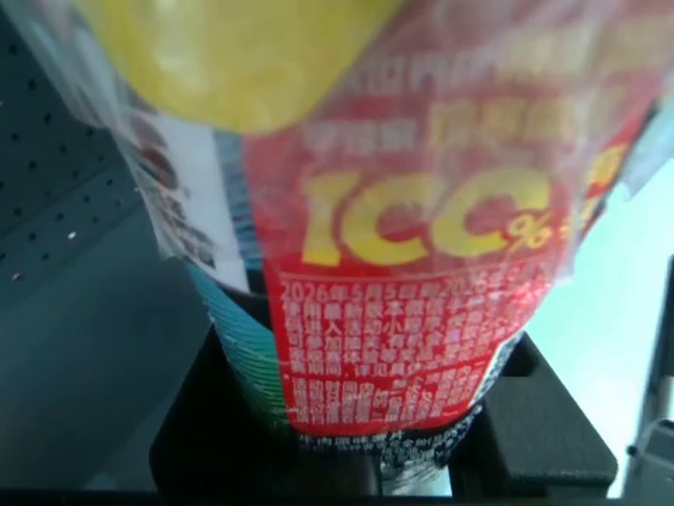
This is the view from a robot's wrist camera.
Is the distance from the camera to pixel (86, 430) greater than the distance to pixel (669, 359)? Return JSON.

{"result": false}

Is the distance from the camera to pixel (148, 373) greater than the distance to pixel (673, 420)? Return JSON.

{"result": false}

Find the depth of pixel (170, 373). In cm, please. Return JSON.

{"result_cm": 28.3}

